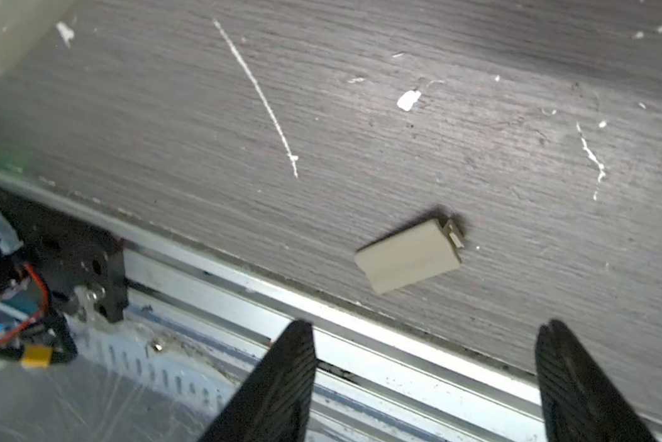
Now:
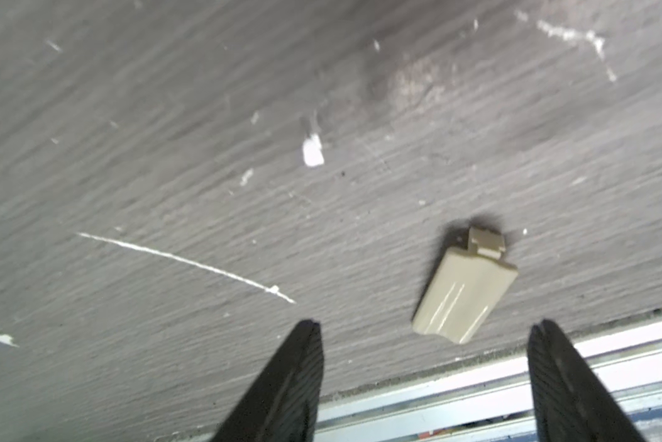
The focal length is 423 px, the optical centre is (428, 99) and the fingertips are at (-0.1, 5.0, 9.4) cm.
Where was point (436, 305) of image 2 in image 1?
[384, 252]
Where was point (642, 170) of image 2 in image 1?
[569, 263]
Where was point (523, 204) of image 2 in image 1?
[491, 229]
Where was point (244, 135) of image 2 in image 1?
[381, 58]
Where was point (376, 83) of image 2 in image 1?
[478, 96]
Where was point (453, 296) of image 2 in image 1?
[401, 254]
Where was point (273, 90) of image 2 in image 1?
[422, 51]
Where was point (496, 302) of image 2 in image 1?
[419, 280]
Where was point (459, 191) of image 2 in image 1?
[464, 191]
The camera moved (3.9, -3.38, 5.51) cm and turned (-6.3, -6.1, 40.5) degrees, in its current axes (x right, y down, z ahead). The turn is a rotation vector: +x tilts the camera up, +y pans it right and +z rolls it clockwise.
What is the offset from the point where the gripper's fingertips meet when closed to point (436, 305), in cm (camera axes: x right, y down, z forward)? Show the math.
Match in image 1: (384, 252)
Lens distortion: small
Without the rotation = (384, 252) rotated by (6.3, 6.1, -40.5) degrees = (518, 183)
Disparity in y = 183 - 305 = -122 px
Pixels from centre = 183 - 99 = 84 px
Depth = (focal length * move down - pixels from centre * move ahead) / disparity = (423 * (-3.38) - 84 * 5.51) / (-122) = (-1429.74 - 462.84) / (-122) = -1892.58 / (-122) = 15.5 cm
Right of the camera ≈ 0.3 cm
Down from the camera ≈ 7.1 cm
Offset = (right, down, depth) - fingertips = (0.3, 7.1, 15.5) - (-0.1, 5.0, 9.4) = (0.4, 2.1, 6.1) cm
Between the fingers? no
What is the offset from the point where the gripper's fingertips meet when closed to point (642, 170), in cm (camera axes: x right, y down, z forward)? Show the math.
Match in image 1: (569, 263)
Lens distortion: small, but non-square pixels can throw off triangulation
Estimated depth ≈ 12.4 cm
Right of the camera = (x - centre x) * depth / focal length = (642 - 428) * 12.4 / 423 = 6.3 cm
Down from the camera = (y - centre y) * depth / focal length = (170 - 99) * 12.4 / 423 = 2.1 cm
Offset = (right, down, depth) - fingertips = (6.3, 2.1, 12.4) - (-0.1, 5.0, 9.4) = (6.4, -2.9, 3.0) cm
Between the fingers? no
